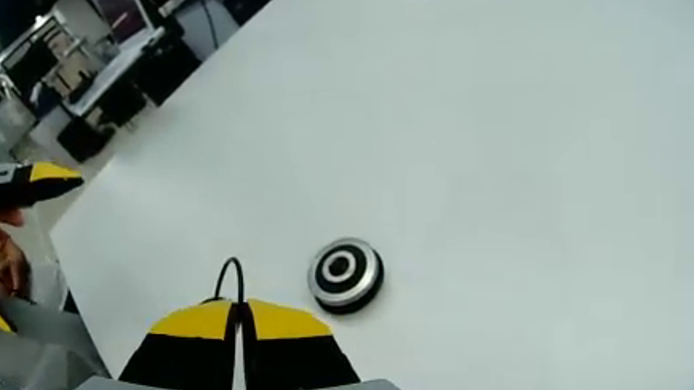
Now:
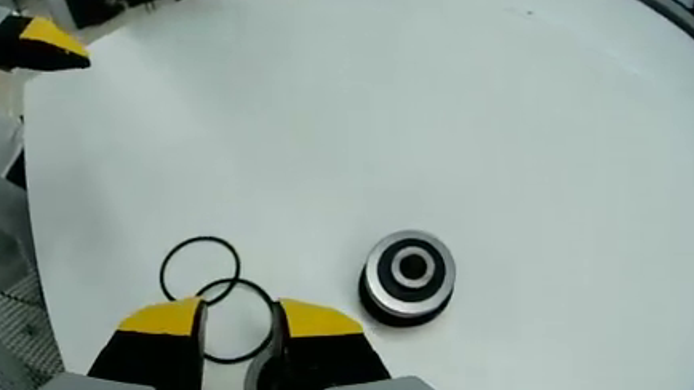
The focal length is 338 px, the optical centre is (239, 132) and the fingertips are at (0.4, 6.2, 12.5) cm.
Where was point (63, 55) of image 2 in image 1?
[63, 182]
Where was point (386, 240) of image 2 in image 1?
[319, 254]
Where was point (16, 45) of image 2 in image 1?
[29, 187]
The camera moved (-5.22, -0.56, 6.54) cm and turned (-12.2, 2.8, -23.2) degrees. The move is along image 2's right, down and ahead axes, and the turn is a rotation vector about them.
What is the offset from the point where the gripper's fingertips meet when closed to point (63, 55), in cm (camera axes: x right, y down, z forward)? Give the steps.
Same point in image 1: (63, 182)
Lens distortion: too large to triangulate
Depth by eye ≈ 16.7 cm
Right of the camera ≈ -9.8 cm
Down from the camera ≈ -4.3 cm
From the fingertips = (right, down, depth) - fingertips = (-9.8, -4.3, 16.7) - (0.4, 6.2, 12.5) = (-10.2, -10.5, 4.2) cm
Would the fingertips close on that exact spot? no
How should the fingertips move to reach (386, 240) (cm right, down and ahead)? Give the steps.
Same point in image 1: (319, 254)
Lens distortion: too large to triangulate
Depth by eye ≈ 13.6 cm
Right of the camera ≈ 6.6 cm
Down from the camera ≈ 4.8 cm
From the fingertips = (right, down, depth) - fingertips = (6.6, 4.8, 13.6) - (0.4, 6.2, 12.5) = (6.2, -1.4, 1.1) cm
Would the fingertips close on that exact spot? no
